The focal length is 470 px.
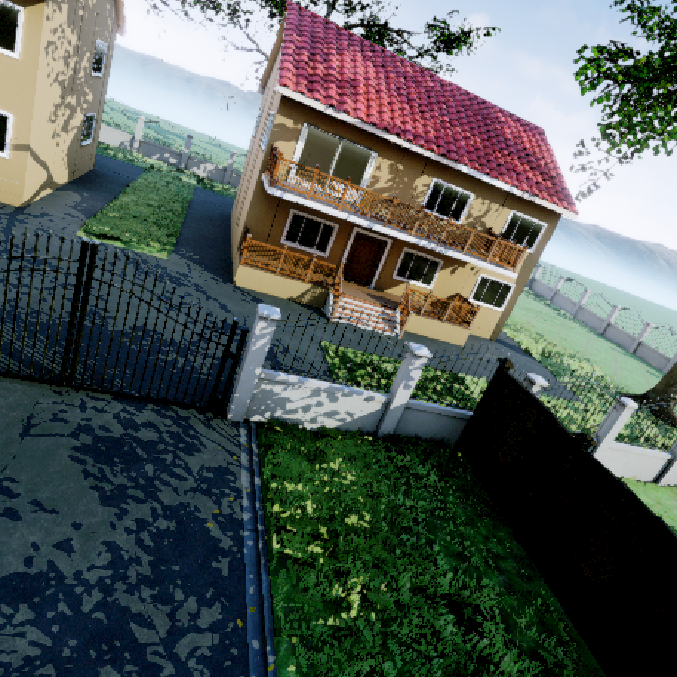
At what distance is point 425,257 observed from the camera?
20.3m

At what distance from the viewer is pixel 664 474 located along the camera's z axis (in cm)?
1391

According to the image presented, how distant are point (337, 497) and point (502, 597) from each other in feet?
10.5

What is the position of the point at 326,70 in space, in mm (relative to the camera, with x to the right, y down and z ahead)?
(-393, -9970, 17620)

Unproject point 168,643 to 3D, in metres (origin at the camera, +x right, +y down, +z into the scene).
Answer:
(-1.96, 3.54, 5.60)

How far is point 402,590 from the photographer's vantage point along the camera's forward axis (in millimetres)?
7246

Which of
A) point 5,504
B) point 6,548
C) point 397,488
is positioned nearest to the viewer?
point 6,548

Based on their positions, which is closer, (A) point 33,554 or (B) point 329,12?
(A) point 33,554

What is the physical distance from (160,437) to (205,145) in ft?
170

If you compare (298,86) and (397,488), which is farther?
(298,86)

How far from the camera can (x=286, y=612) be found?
6.51 m

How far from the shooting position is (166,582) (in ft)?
20.5

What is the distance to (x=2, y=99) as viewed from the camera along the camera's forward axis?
49.7 ft

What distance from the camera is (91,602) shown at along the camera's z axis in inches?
226

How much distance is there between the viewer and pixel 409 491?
953 cm

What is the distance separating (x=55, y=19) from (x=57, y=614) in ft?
57.2

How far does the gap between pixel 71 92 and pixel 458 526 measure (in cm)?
2057

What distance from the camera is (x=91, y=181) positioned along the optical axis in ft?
74.9

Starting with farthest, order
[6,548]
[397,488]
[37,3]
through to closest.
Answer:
1. [37,3]
2. [397,488]
3. [6,548]

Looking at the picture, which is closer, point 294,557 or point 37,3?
point 294,557

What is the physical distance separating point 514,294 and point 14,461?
66.5ft

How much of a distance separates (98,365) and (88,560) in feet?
15.9

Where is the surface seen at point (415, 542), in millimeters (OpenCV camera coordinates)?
(1383, 3607, 8332)
